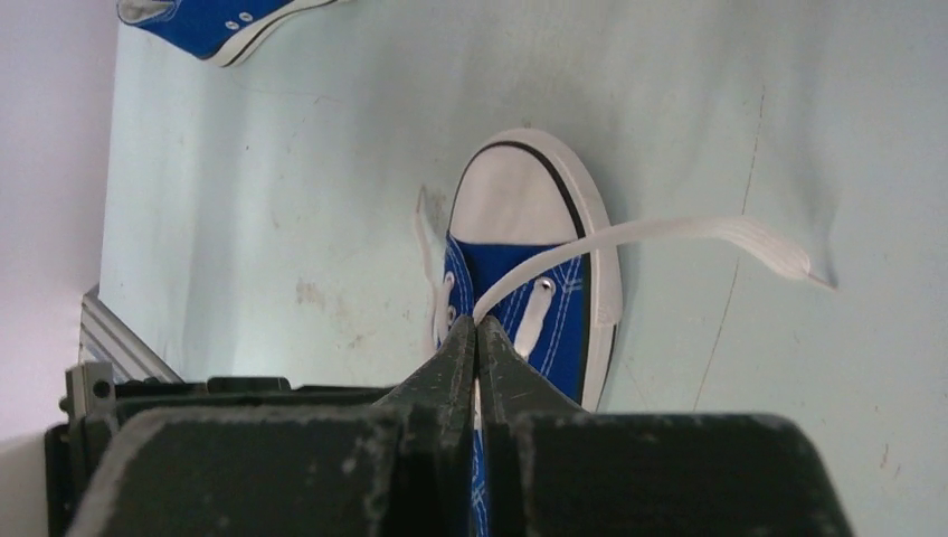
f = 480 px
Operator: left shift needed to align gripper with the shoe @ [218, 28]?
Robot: Yes.
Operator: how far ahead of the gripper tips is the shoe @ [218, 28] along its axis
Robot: Estimated 27.8 cm.
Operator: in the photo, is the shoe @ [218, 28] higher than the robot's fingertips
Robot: Yes.
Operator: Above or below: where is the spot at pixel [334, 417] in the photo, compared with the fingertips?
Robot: In the photo, the spot at pixel [334, 417] is below the fingertips.
